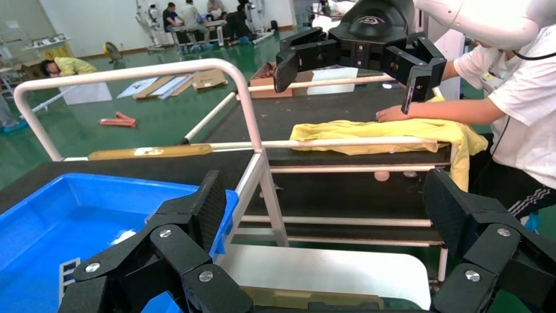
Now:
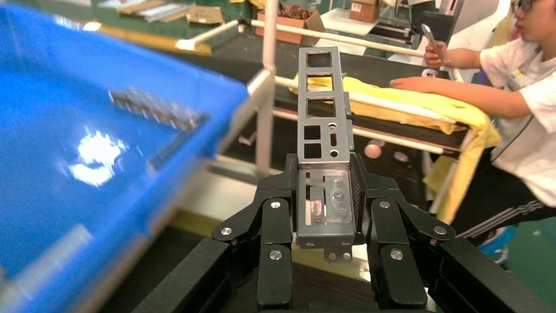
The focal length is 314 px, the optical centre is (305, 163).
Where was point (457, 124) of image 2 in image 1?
[439, 142]
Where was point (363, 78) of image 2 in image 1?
[351, 117]
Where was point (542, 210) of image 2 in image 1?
[551, 195]
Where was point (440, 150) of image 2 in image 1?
[433, 168]
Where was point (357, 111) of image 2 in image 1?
[350, 152]
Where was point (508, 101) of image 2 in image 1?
[480, 109]
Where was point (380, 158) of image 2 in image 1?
[390, 179]
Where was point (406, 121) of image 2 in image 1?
[394, 150]
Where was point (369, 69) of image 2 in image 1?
[357, 104]
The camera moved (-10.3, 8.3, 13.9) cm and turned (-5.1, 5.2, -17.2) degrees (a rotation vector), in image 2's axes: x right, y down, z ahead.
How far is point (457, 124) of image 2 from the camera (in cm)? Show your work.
Match in image 1: (439, 142)
Lens distortion: small
Without the rotation = (439, 142) rotated by (5.1, -5.2, 17.2) degrees = (412, 151)
Shift in x = 412 − 457 = -45 px
Pixels from centre = 412 − 305 = 107 px
Depth = (focal length × move right − pixels from centre × move ahead) / shift = (314 × (-10.3) − 107 × 13.9) / (-45) = (-3234.2 − 1487.3) / (-45) = -4721.5 / (-45) = 104.9 cm
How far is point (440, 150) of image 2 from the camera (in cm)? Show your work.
Match in image 1: (433, 168)
Lens distortion: small
Without the rotation = (433, 168) rotated by (5.1, -5.2, 17.2) degrees = (398, 173)
Shift in x = 398 − 440 = -42 px
Pixels from centre = 398 − 305 = 93 px
Depth = (focal length × move right − pixels from centre × move ahead) / shift = (314 × (-10.3) − 93 × 13.9) / (-42) = (-3234.2 − 1292.7) / (-42) = -4526.9 / (-42) = 107.8 cm
